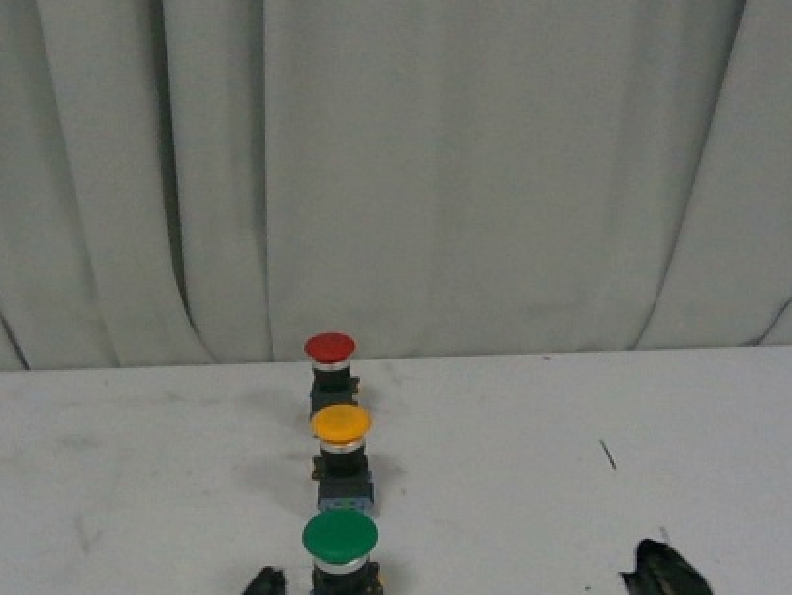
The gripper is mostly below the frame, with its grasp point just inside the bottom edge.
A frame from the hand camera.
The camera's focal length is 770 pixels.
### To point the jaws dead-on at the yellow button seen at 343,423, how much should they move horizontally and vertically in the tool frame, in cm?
2.1 centimeters left, 18.0 centimeters down

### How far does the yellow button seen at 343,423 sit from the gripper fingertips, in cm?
about 37.7 centimeters

